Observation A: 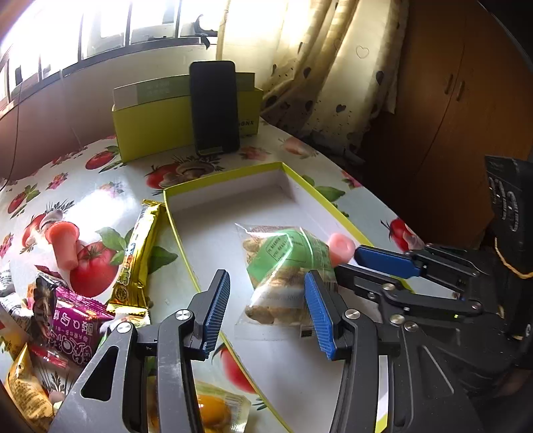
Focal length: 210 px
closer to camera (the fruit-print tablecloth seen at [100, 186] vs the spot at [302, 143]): fruit-print tablecloth seen at [100, 186]
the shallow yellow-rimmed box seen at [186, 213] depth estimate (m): 0.212
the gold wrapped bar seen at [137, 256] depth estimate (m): 0.147
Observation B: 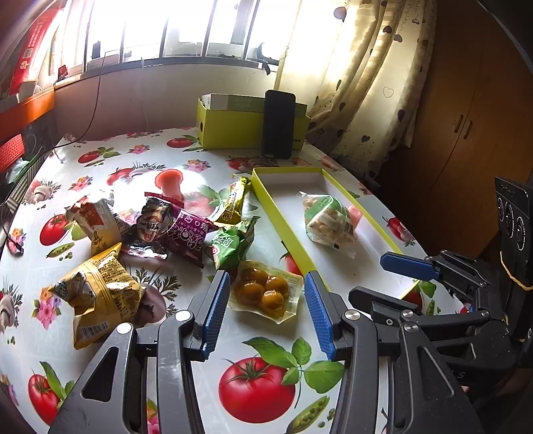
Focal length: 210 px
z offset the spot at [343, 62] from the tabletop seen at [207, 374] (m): 0.393
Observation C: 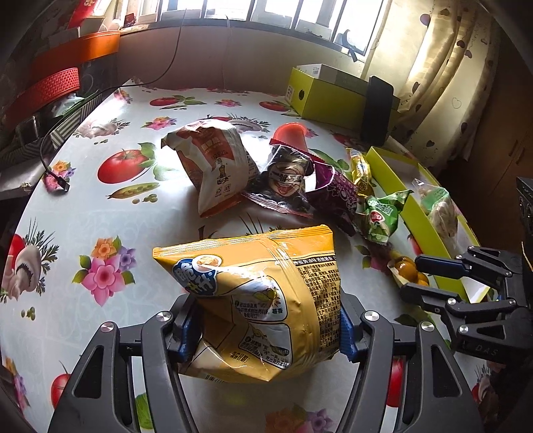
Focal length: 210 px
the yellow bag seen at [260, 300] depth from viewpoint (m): 0.071
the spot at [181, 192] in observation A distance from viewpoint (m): 0.198
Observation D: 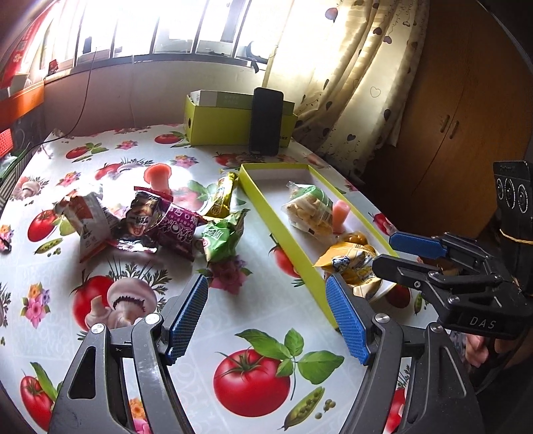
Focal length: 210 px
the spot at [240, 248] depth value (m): 0.248
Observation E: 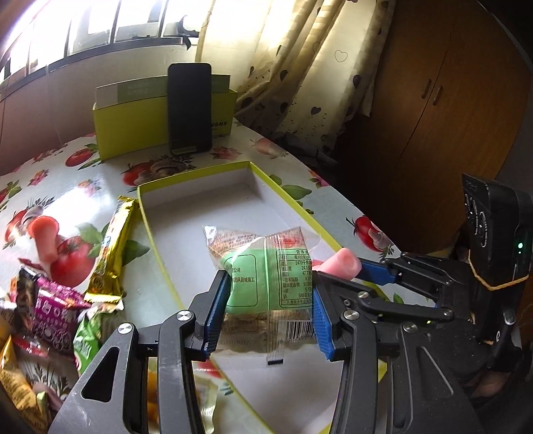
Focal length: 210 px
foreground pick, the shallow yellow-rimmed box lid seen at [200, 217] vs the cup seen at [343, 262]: cup
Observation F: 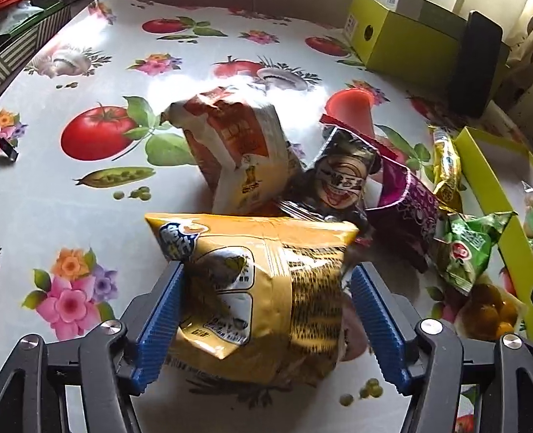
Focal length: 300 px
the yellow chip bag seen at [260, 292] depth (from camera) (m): 0.105
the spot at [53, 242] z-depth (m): 0.148
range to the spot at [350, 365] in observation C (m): 0.110
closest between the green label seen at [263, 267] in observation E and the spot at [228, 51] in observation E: green label seen at [263, 267] in observation E
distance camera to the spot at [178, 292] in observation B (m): 0.191
